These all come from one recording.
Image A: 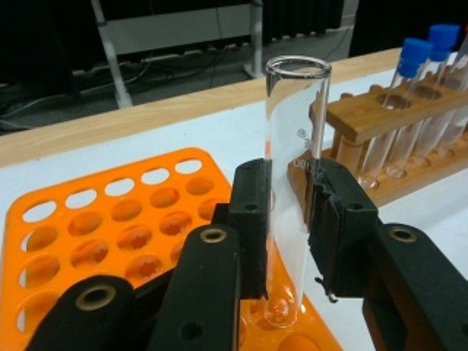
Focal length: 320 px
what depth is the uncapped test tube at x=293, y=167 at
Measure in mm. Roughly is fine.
74 mm.
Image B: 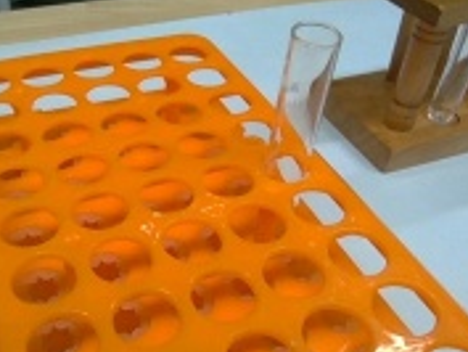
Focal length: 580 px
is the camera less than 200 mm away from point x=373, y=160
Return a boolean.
False
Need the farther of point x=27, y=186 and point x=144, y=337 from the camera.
Point x=27, y=186.
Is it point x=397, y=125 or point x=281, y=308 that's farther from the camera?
Point x=397, y=125.
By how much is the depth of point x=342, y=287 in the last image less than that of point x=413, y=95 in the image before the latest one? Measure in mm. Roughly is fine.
38 mm.
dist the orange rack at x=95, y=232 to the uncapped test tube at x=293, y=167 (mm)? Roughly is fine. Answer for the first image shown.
139 mm.
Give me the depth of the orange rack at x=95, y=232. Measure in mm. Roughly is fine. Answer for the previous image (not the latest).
177 mm.
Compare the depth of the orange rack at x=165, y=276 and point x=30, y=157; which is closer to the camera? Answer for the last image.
The orange rack at x=165, y=276.
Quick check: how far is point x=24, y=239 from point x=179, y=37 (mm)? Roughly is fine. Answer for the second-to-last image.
1625 mm.
